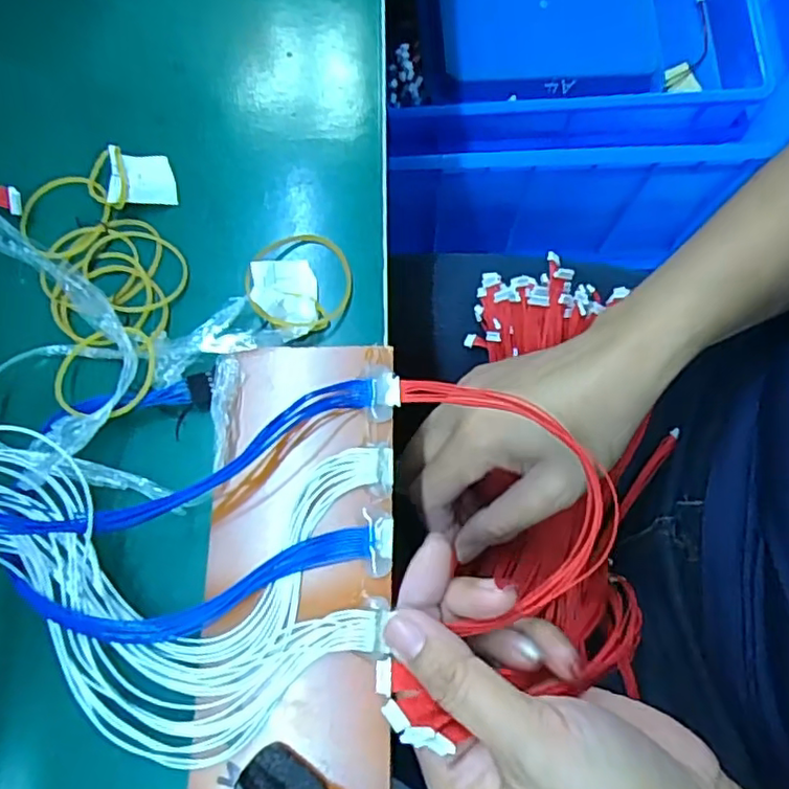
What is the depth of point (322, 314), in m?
0.284
